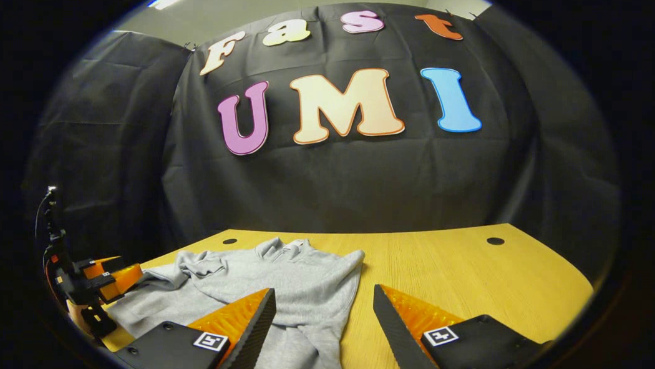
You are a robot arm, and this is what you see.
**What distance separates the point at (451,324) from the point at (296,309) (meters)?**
0.247 m.

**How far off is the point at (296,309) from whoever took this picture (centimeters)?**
24.0 cm.

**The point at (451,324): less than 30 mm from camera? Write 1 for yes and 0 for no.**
0

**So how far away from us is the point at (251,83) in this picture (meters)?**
0.704 m.

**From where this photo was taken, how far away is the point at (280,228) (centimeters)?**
72.1 cm.

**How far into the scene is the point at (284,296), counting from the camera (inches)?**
10.4 in.

